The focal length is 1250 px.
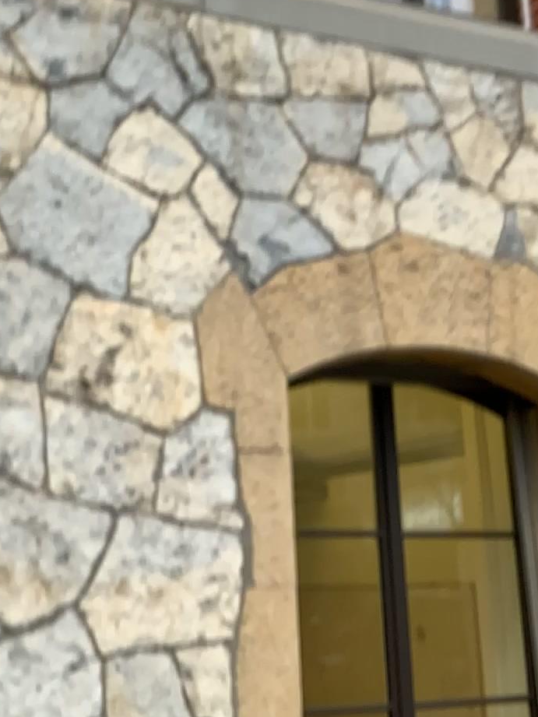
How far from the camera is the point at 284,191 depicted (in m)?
4.56

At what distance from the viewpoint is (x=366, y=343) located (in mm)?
4599

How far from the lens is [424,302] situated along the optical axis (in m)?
4.76

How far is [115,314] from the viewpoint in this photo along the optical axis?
415cm

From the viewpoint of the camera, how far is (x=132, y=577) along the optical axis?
4.02 metres

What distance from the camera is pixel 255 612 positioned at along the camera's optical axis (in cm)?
419

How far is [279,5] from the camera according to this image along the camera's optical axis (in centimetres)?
471

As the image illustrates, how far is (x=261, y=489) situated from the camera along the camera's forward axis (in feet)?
14.0

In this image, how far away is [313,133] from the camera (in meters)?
4.66

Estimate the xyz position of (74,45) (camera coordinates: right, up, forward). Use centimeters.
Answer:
(-67, 108, 423)

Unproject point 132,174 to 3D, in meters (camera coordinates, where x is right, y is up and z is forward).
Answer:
(-0.47, 0.63, 4.27)
